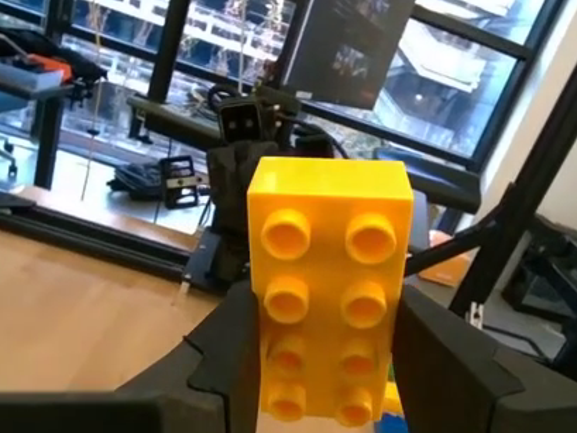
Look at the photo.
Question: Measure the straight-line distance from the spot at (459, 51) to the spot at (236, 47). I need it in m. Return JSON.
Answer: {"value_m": 1.560}

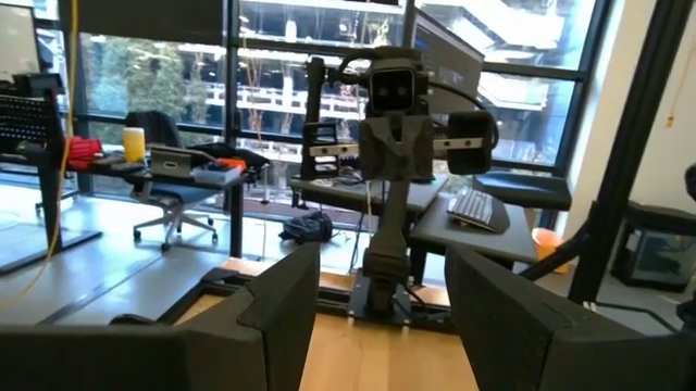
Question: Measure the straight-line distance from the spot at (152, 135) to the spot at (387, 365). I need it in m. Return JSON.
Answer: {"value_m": 2.892}

